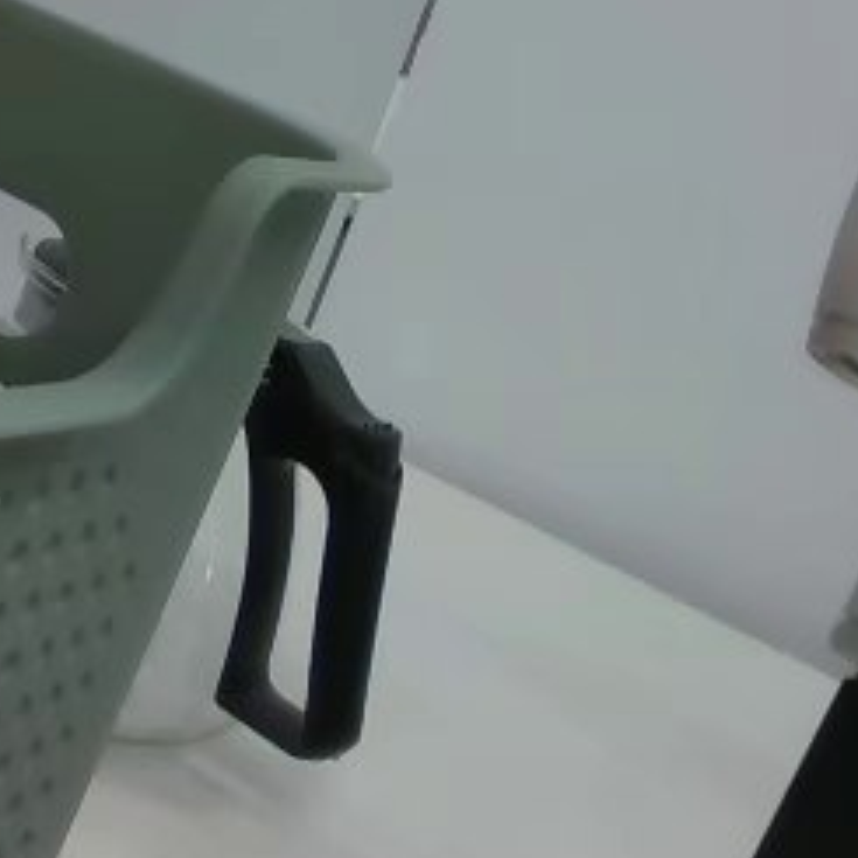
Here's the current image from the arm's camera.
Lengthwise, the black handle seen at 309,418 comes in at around 107 millimeters.
